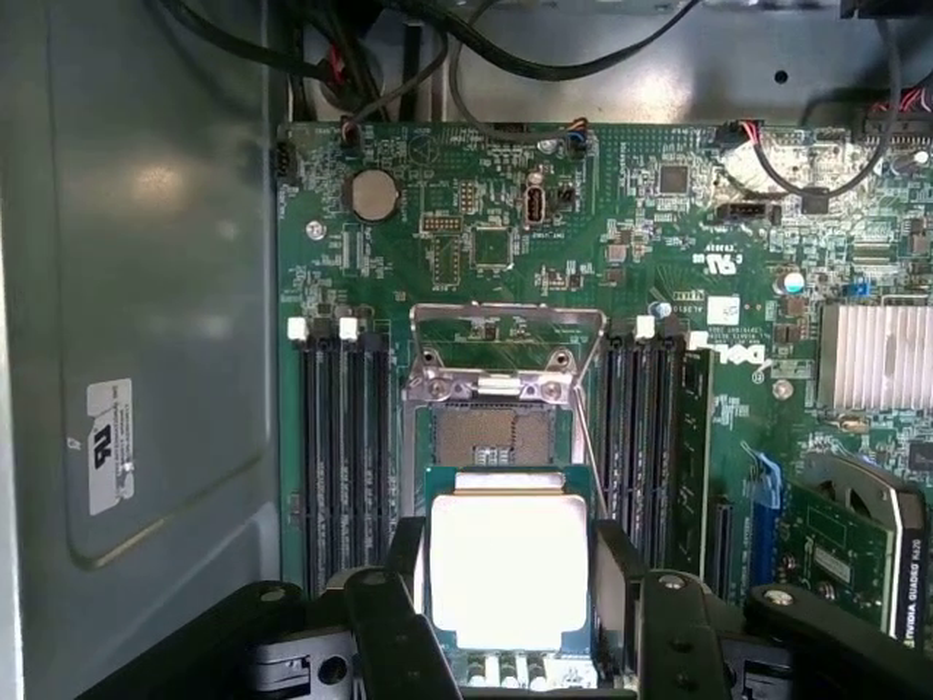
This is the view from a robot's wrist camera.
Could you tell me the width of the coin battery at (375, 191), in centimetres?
I'd put it at 1.9 cm.
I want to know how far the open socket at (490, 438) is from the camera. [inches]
Estimated at 9.4 in.
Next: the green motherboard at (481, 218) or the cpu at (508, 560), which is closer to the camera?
It's the cpu.
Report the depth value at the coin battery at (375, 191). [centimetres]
Looks like 23.3 cm.
